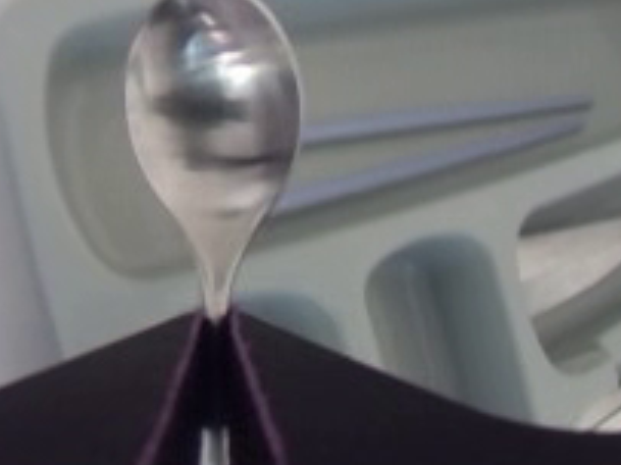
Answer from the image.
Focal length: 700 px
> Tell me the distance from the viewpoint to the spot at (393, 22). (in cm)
about 24.7 cm
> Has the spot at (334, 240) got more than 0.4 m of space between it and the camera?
no
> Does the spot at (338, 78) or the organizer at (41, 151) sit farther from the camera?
the spot at (338, 78)
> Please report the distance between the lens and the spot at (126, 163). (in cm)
about 20.4 cm
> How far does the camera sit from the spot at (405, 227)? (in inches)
about 7.5 in
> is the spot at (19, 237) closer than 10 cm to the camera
no
